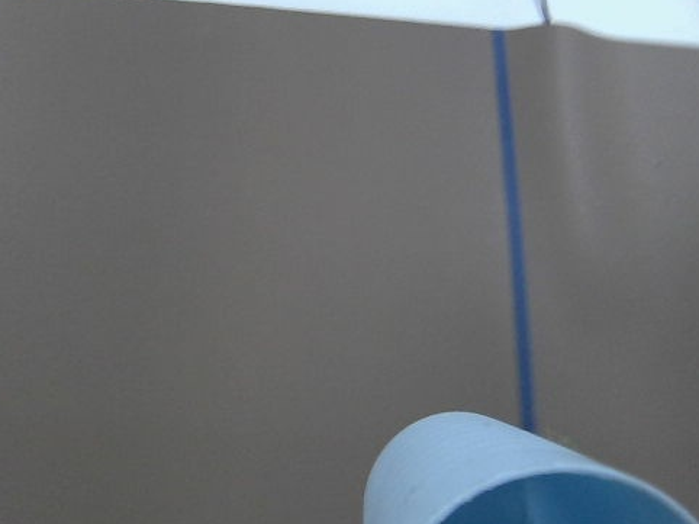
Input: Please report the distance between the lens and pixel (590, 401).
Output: About 459 mm.
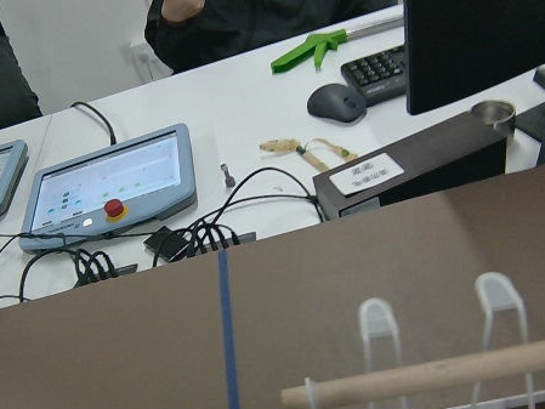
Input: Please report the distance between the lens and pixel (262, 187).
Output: About 854 mm.
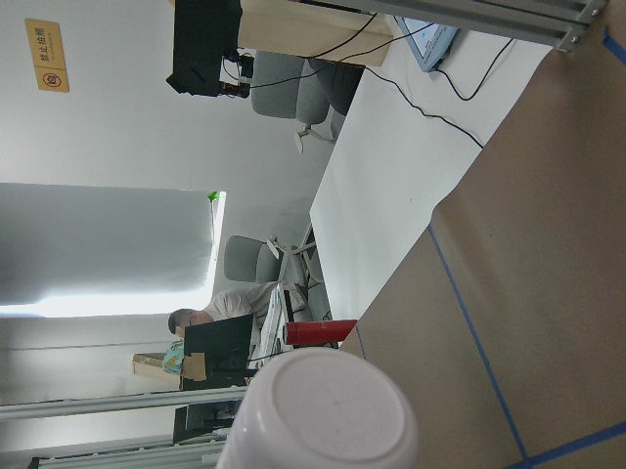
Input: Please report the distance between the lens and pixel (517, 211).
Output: About 610 mm.
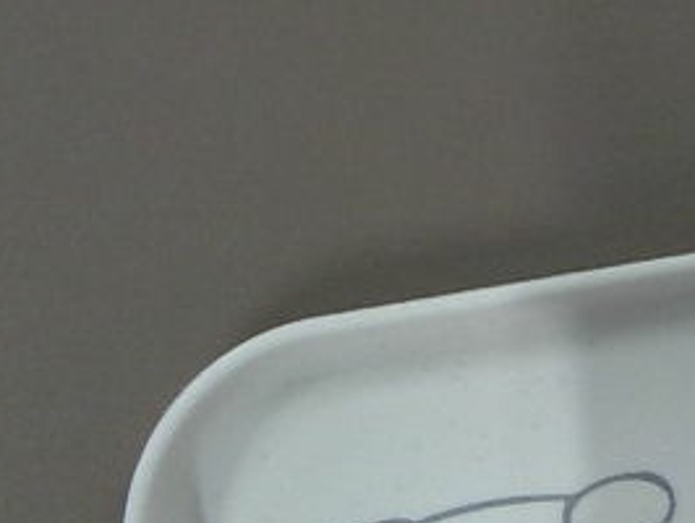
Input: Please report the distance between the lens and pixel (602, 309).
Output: About 204 mm.
